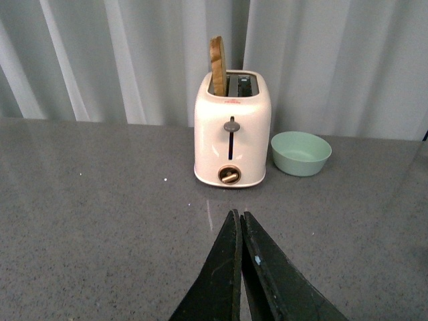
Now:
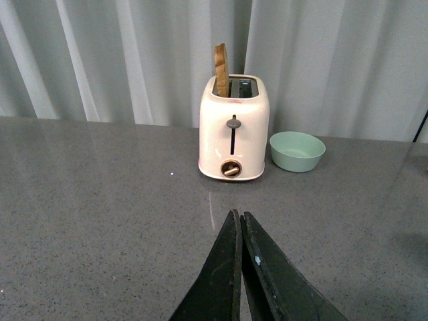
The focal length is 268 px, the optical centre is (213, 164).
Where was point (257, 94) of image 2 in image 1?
[257, 92]
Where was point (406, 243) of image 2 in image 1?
[424, 259]
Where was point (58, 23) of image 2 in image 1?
[40, 16]
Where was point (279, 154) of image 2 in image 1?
[282, 157]
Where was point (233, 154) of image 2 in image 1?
[232, 159]
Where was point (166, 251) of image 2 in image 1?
[157, 271]
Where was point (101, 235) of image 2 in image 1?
[86, 253]
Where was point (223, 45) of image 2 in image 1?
[219, 38]
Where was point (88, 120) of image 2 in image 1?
[77, 119]
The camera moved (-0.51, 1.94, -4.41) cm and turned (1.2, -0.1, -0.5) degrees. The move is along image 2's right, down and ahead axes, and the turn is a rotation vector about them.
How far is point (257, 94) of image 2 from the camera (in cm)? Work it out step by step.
Match in image 1: (257, 92)
Lens distortion: small
With the camera's turn undone = (257, 92) rotated by (-1.2, 0.1, 0.5) degrees = (258, 98)
Parallax in y = 98 − 94 = 4 px, too small to triangulate
Depth ≈ 51.2 cm
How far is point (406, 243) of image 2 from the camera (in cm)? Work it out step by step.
Match in image 1: (424, 259)
Lens distortion: small
With the camera's turn undone = (424, 259) rotated by (-1.2, 0.1, 0.5) degrees = (426, 267)
Parallax in y = 267 − 243 = 24 px
Pixels from centre = 267 − 164 = 103 px
Depth = (focal length × move down − pixels from centre × move ahead) / parallax = (268 × 1.94 − 103 × (-4.41)) / 24 = (519.92 − (-454.23)) / 24 = 974.15 / 24 = 40.6 cm
